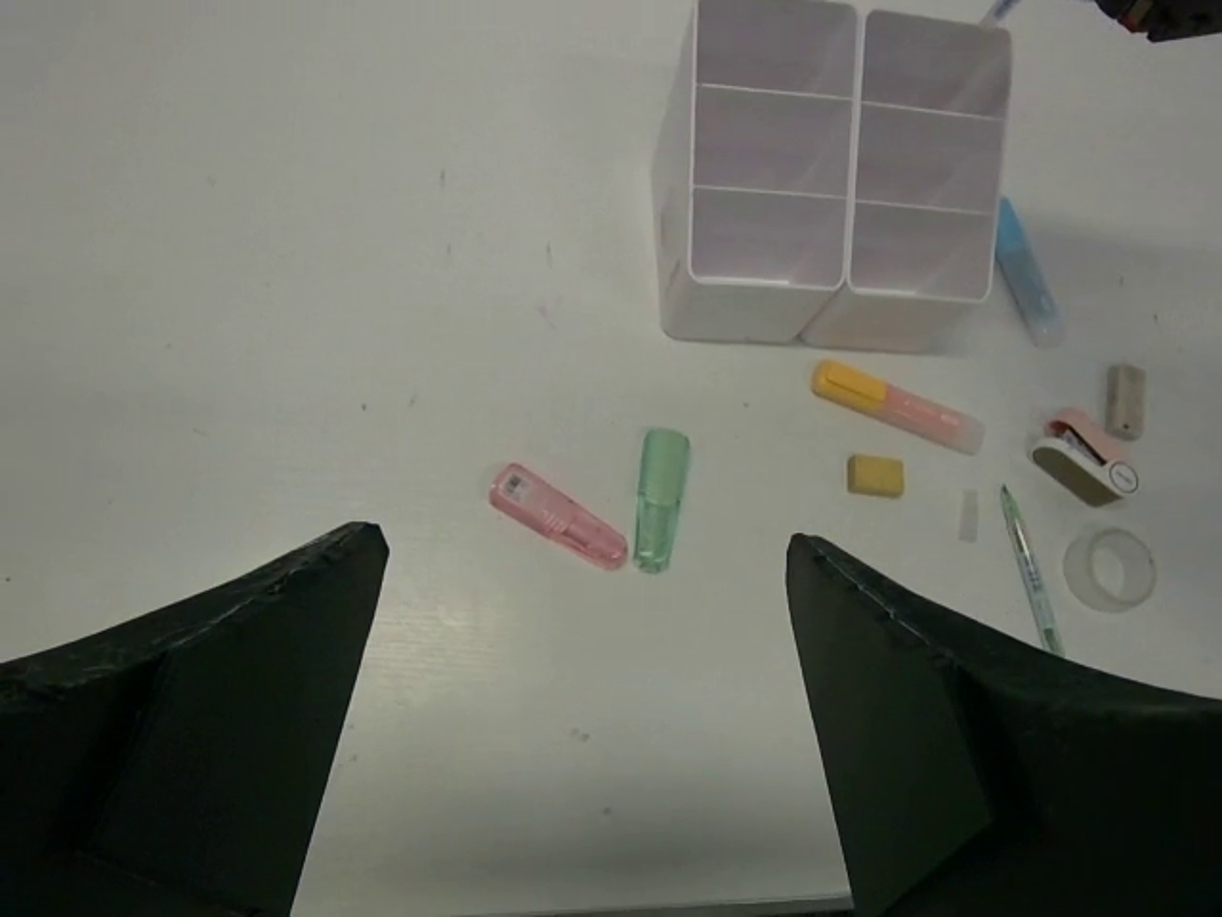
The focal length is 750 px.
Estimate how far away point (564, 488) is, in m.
0.439
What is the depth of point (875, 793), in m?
0.100
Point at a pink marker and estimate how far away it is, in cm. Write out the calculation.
Location: (520, 491)
Opposite edges: (497, 479), (625, 559)
Size in the image = √((625 - 497)² + (559 - 479)²) = 151 px
True size ≈ 8.5 cm
Distance = focal length × true size / size in the image = 750 × 8.5 / 151 = 42.2 cm
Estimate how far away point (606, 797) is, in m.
0.391
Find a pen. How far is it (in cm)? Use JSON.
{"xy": [1037, 593], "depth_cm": 46.7}
